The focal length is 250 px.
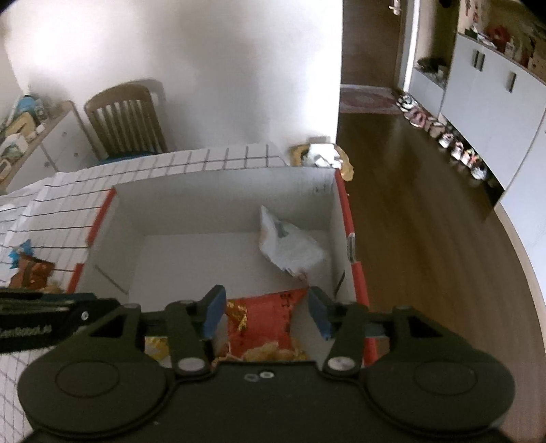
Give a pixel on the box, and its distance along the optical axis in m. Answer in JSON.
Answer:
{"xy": [222, 191], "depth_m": 0.288}

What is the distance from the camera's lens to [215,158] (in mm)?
452

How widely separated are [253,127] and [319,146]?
1.042ft

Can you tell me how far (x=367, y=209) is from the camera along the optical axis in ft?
4.359

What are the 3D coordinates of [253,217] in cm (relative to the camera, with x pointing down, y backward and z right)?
(-1.9, -31.9, -1.8)

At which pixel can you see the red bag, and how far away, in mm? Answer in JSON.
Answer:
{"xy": [263, 324], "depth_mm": 210}

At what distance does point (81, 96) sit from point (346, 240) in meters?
1.357

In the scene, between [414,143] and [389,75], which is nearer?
[414,143]

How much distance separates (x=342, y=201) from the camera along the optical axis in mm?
231

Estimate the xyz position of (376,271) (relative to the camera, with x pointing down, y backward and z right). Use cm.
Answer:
(18.3, -110.2, 50.6)

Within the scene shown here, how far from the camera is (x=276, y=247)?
0.284m

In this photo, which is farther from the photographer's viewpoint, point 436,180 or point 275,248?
point 436,180

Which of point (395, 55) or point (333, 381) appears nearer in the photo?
point (333, 381)

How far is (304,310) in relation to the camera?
272 mm

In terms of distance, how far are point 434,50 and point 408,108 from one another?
810 mm

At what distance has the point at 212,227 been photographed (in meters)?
0.336

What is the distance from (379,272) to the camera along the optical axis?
43.31 inches

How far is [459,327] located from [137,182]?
1306 millimetres

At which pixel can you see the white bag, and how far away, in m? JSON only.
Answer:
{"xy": [290, 249], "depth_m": 0.281}

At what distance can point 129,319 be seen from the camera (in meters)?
0.075
